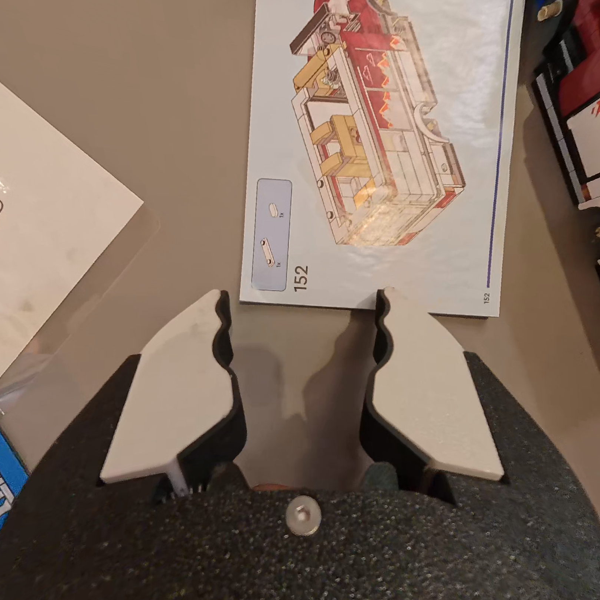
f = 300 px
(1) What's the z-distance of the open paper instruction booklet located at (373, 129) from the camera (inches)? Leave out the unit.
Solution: 5.9
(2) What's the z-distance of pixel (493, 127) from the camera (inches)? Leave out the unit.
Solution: 5.8
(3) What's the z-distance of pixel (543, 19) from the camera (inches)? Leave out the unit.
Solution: 5.6
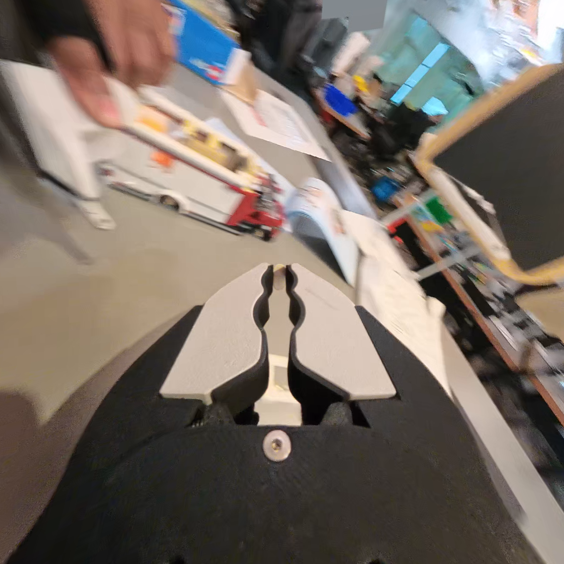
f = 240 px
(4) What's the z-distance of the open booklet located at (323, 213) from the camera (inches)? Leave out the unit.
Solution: 13.7
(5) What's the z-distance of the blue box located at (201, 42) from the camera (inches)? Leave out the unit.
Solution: 16.0
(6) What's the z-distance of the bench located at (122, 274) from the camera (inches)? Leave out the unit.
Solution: 7.4
